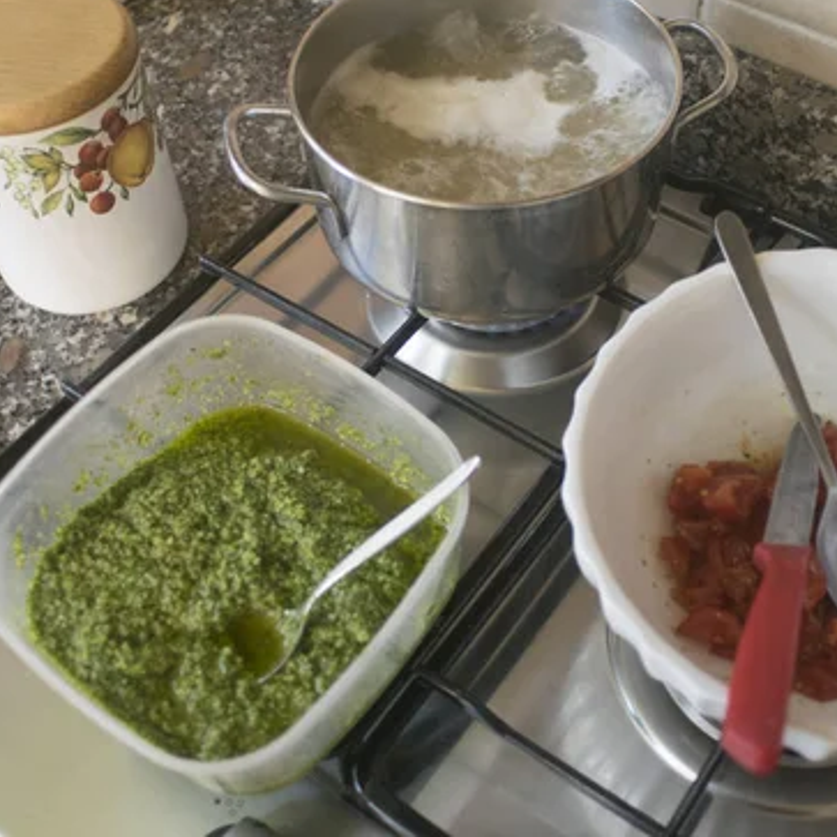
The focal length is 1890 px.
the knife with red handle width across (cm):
2.2
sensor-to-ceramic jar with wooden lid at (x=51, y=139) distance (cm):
95.9
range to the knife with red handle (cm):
82.8
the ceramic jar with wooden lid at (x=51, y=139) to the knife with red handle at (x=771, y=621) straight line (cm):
43.6
